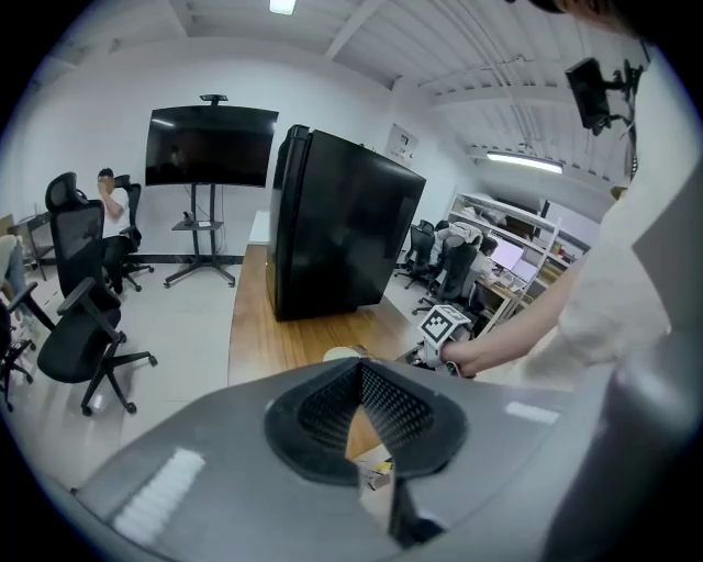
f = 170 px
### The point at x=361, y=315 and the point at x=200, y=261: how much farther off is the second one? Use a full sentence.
In this image, the point at x=200, y=261 is behind the point at x=361, y=315 by roughly 0.90 metres.

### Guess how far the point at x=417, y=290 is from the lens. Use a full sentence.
In this image, the depth of the point at x=417, y=290 is roughly 2.58 metres.

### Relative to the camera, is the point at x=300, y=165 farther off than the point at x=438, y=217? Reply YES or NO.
NO

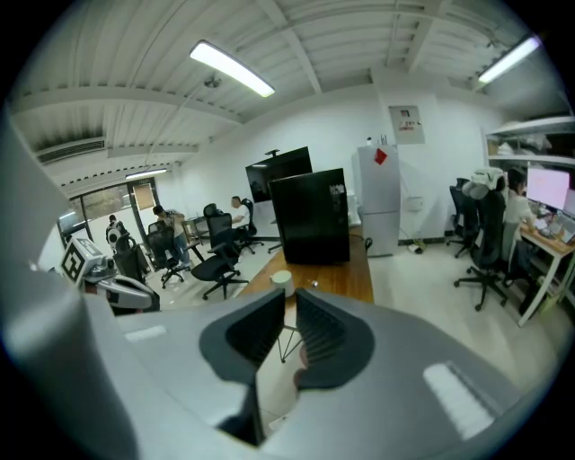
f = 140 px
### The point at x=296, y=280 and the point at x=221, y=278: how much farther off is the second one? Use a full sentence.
In this image, the point at x=221, y=278 is behind the point at x=296, y=280 by roughly 0.99 metres.

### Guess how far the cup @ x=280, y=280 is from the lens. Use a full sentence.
In this image, the depth of the cup @ x=280, y=280 is roughly 0.52 metres.

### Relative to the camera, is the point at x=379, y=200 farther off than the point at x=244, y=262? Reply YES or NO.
NO

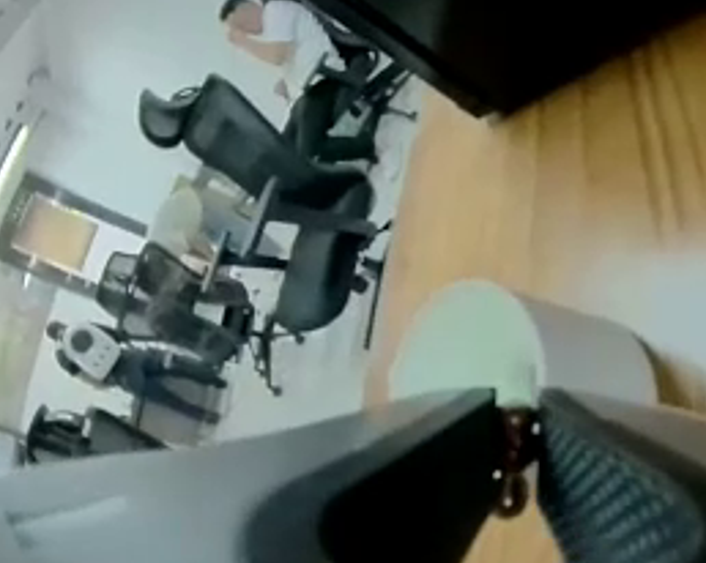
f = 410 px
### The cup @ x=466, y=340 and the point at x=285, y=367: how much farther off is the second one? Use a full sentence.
In this image, the point at x=285, y=367 is behind the cup @ x=466, y=340 by roughly 2.63 metres.

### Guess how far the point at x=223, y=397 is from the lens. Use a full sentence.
In this image, the depth of the point at x=223, y=397 is roughly 3.75 metres.

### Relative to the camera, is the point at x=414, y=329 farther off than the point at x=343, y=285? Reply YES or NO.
NO

